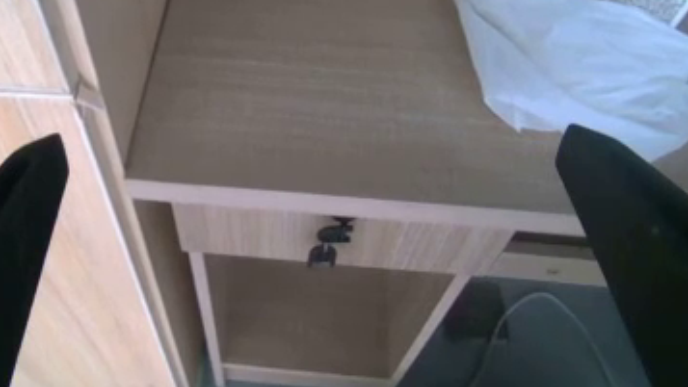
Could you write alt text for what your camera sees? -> Two black gripper fingers frame a wood-grain piece of furniture with a drawer, an open compartment and crumpled white plastic on top.
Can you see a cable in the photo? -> Yes, a thin cable curves across the dark area at the lower right.
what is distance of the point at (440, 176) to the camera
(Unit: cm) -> 51.2 cm.
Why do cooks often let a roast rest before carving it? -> Resting helps the meat keep more of its juices when it's cut.
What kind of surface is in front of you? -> A wood-grain desk or cabinet top
